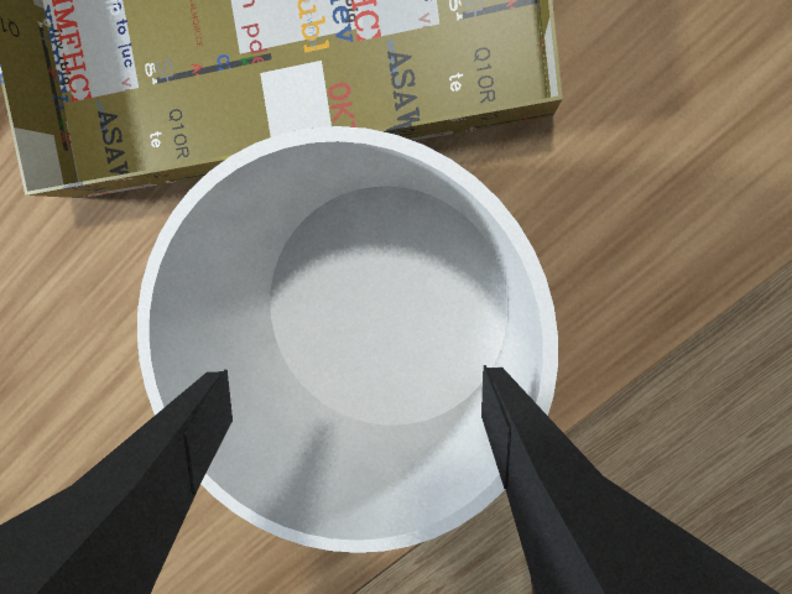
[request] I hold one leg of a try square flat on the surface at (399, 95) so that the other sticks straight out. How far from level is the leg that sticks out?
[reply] 90 degrees
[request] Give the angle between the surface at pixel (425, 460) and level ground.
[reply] 83 degrees
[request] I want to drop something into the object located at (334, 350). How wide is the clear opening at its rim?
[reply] 14 cm
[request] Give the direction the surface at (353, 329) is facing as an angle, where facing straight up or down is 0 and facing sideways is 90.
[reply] 0 degrees
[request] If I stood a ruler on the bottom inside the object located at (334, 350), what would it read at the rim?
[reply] 9 cm
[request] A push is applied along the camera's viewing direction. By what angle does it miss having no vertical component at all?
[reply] 77 degrees
